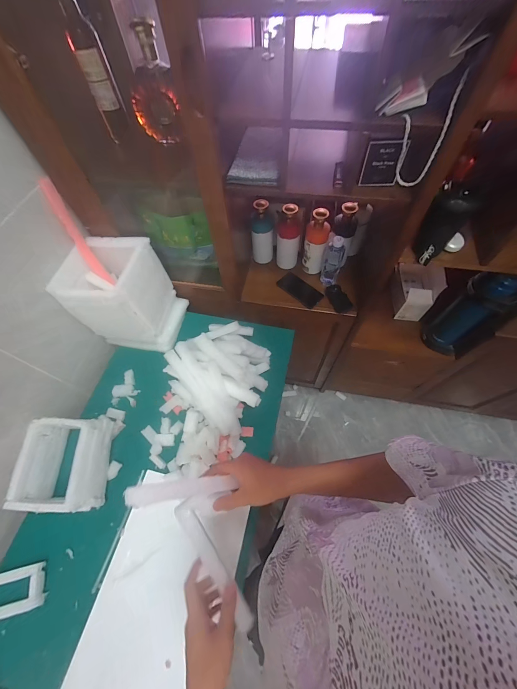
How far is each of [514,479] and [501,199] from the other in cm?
72.1

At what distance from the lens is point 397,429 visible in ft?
4.874

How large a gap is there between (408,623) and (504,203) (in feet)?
2.660

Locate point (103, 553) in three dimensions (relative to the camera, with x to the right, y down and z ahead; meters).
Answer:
(-0.394, 0.532, 0.678)

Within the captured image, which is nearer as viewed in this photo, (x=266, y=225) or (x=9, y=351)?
(x=9, y=351)

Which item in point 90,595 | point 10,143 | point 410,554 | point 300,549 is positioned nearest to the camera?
point 410,554

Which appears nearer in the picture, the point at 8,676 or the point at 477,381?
the point at 8,676

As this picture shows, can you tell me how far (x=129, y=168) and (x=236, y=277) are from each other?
43.0cm

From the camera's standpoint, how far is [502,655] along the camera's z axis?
0.450 ft

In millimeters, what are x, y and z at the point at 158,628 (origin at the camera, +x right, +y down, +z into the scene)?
(-225, 638, 598)

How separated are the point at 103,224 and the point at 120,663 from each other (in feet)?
3.414

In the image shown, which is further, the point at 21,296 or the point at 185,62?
the point at 21,296

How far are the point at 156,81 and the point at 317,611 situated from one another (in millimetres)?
960

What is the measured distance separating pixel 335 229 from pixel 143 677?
1219 mm

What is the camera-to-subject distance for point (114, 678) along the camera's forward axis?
0.554 metres

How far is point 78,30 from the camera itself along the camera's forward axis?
0.546 meters

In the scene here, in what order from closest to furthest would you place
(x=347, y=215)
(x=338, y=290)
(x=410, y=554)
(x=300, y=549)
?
(x=410, y=554) → (x=300, y=549) → (x=347, y=215) → (x=338, y=290)

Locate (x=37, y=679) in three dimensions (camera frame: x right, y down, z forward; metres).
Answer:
(-0.469, 0.711, 0.565)

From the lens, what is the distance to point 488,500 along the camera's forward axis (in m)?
0.186

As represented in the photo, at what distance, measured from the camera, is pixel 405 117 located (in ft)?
1.477

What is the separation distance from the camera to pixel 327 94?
540mm

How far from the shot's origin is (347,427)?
1517 millimetres

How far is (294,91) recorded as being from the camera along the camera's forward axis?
0.565 metres
